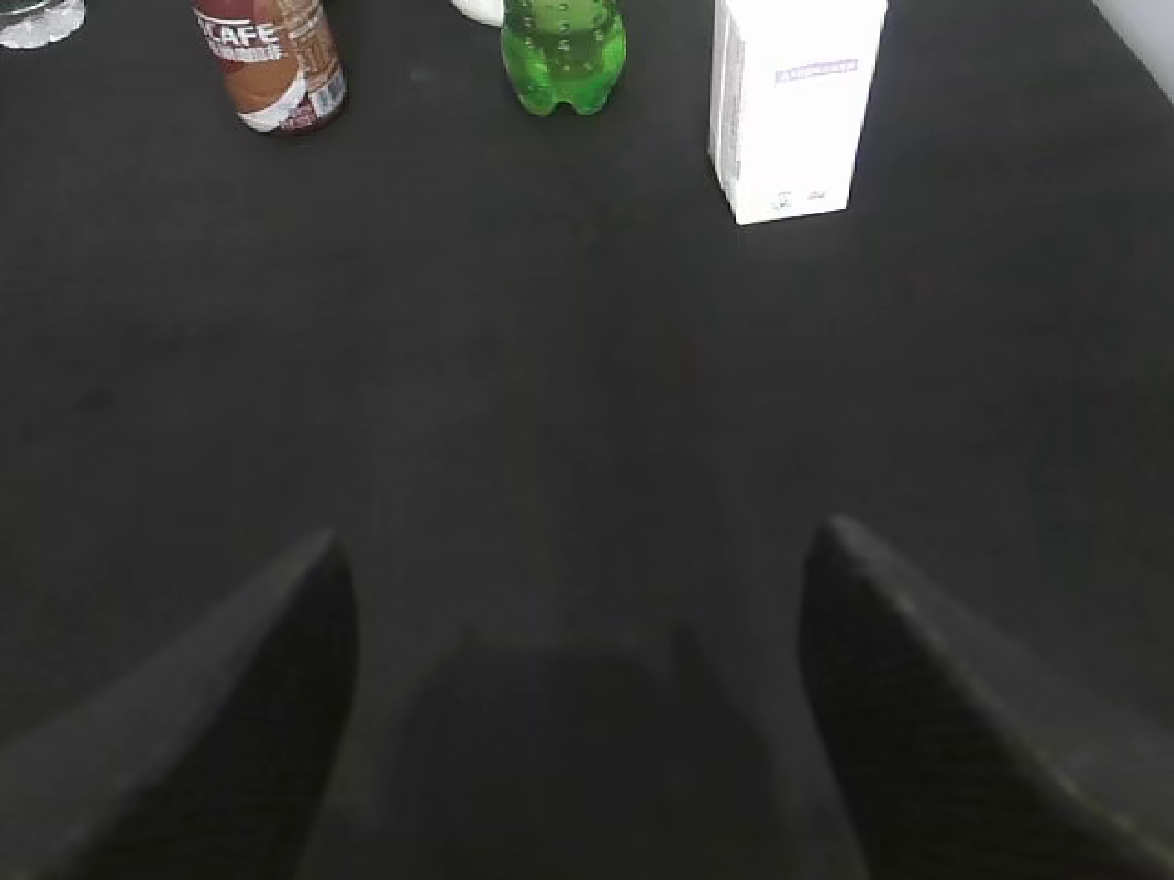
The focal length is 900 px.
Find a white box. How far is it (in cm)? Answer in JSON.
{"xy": [793, 59], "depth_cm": 32.6}
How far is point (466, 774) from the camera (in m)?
0.260
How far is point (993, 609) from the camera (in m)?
0.281
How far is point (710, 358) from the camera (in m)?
0.341
